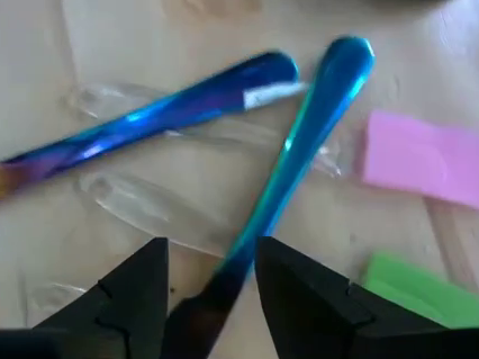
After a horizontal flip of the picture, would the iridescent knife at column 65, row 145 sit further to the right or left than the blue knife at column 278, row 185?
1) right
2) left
1) right
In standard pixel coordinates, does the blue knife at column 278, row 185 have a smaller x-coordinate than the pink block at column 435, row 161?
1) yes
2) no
1) yes
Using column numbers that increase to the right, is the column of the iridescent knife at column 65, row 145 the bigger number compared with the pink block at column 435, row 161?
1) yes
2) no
2) no
